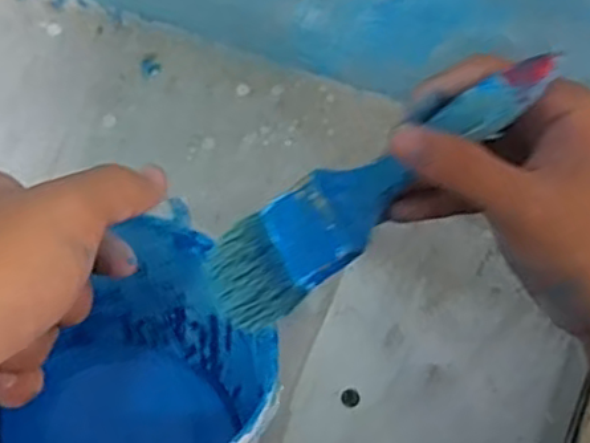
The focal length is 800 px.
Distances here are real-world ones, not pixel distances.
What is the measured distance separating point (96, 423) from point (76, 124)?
0.364 meters

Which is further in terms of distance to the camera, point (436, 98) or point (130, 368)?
point (130, 368)

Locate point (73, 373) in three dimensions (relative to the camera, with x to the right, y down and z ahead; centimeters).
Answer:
(-13.8, 9.5, 50.5)

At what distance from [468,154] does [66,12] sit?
0.615 m

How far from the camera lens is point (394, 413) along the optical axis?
0.657m

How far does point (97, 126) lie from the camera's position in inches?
30.57

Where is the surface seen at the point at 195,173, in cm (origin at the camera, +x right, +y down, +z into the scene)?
(-9.3, -4.5, 75.3)

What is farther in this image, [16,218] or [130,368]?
[130,368]

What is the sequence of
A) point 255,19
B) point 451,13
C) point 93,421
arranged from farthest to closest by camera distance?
point 255,19 > point 451,13 > point 93,421

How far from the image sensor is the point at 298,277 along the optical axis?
353 mm

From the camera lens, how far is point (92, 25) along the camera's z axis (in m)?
0.811

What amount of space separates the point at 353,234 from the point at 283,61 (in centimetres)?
44.3

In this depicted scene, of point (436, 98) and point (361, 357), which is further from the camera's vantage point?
point (361, 357)

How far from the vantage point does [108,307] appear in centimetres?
51.6

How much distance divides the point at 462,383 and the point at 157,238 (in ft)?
1.029

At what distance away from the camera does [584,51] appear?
554 mm

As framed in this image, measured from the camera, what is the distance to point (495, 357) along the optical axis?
668 millimetres

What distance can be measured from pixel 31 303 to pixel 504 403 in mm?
517

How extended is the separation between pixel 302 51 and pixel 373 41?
0.093 metres

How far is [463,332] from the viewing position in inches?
26.66

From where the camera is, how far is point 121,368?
20.65 inches

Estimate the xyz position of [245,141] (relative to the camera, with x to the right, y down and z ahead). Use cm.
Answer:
(-4.6, -7.5, 75.3)

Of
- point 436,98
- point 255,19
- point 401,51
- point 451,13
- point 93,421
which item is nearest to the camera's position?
point 436,98
